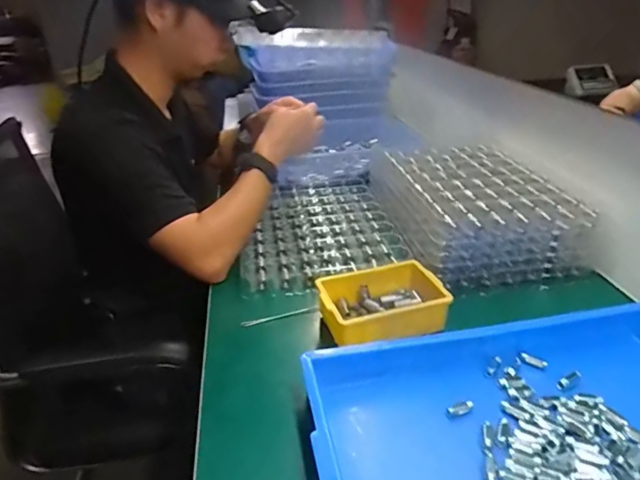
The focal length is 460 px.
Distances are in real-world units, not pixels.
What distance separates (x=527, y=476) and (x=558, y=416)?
83 millimetres

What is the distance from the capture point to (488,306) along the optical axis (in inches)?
25.61

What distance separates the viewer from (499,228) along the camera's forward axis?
0.626 m

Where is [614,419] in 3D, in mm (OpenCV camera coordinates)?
(286, 174, 452)

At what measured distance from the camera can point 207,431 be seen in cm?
46.2

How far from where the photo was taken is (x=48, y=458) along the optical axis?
2.803 feet

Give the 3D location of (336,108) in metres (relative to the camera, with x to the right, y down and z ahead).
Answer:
(0.044, -0.348, 1.231)

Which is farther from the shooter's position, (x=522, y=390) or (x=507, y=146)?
(x=507, y=146)

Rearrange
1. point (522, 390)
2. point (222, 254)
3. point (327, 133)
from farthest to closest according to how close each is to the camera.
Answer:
point (327, 133) → point (222, 254) → point (522, 390)

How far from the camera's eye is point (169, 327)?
83.2 centimetres

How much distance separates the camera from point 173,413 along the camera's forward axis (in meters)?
0.892

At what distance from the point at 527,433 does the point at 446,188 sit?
1.254 feet

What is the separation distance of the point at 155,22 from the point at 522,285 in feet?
2.219

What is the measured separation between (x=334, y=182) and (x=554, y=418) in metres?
0.640

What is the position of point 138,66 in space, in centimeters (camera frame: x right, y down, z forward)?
(-29.5, -28.2, 75.5)

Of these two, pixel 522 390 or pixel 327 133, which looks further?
pixel 327 133

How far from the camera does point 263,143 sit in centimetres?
76.0

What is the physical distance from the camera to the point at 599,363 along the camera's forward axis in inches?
20.12

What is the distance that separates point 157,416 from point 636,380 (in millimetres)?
781

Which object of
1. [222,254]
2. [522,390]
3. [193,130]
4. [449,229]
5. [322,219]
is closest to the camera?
[522,390]

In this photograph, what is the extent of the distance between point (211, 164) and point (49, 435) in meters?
0.617

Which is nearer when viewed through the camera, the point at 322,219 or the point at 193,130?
the point at 322,219

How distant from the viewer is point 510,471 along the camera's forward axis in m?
0.406
